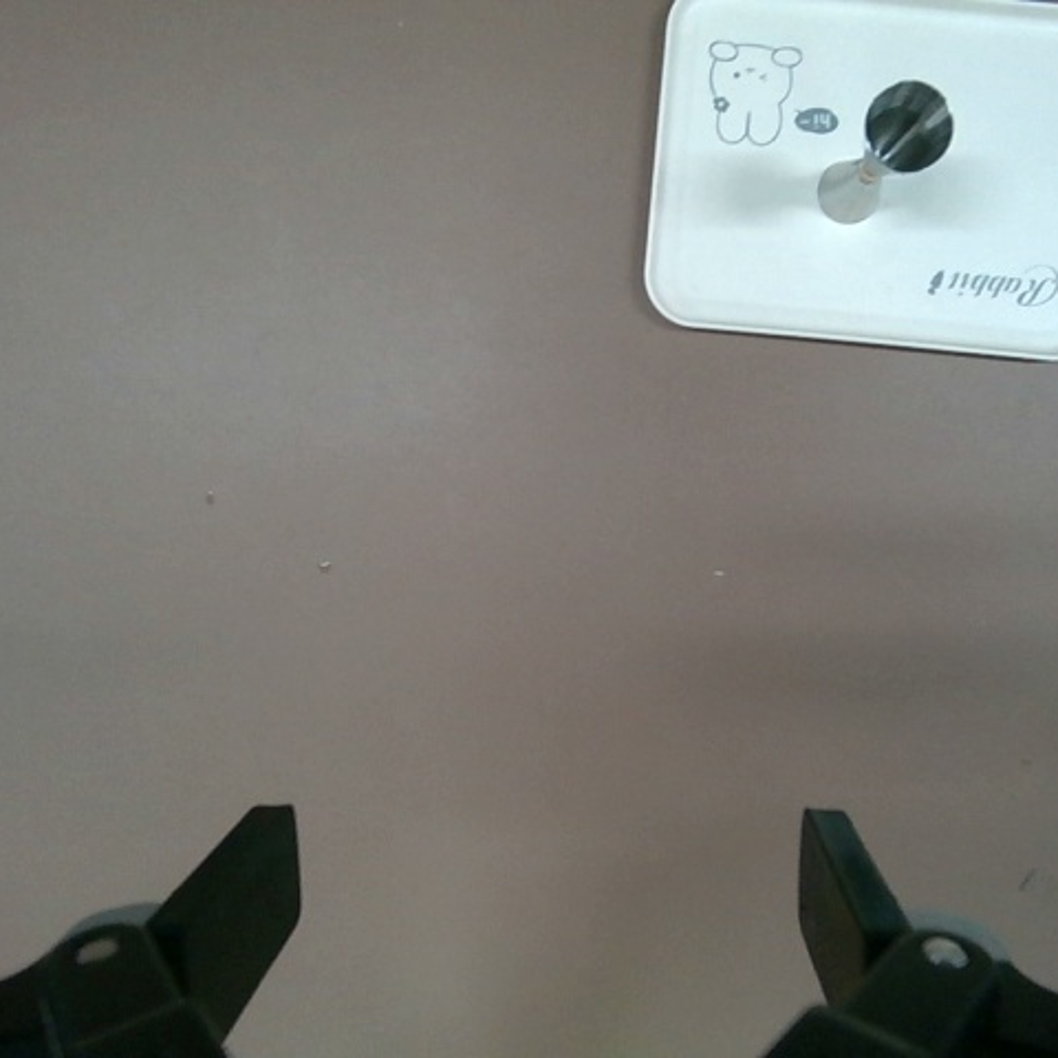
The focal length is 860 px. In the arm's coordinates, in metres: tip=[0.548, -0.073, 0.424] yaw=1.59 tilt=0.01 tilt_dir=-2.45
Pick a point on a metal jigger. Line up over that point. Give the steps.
Metal jigger: at (907, 122)
Spot straight below the gripper: (592, 578)
Offset right in the picture ≈ 0.172 m
Offset up in the picture ≈ 0.254 m
Picture right, in the arm's axes = (cos(yaw), sin(yaw)) = (cos(1.59), sin(1.59)) = (-0.019, 1.000)
Picture up, in the arm's axes = (-sin(yaw), cos(yaw)) = (-1.000, -0.019)
Move = offset right · picture right + offset up · picture up = 0.172 · (-0.019, 1.000) + 0.254 · (-1.000, -0.019) = (-0.257, 0.167) m
Goal = tip + move = (0.548, -0.073) + (-0.257, 0.167) = (0.291, 0.094) m
Distance to move = √((-0.257)² + 0.167²) = 0.306 m
Lined up to begin with (within 0.02 m)? 0.306 ≥ 0.02, so no
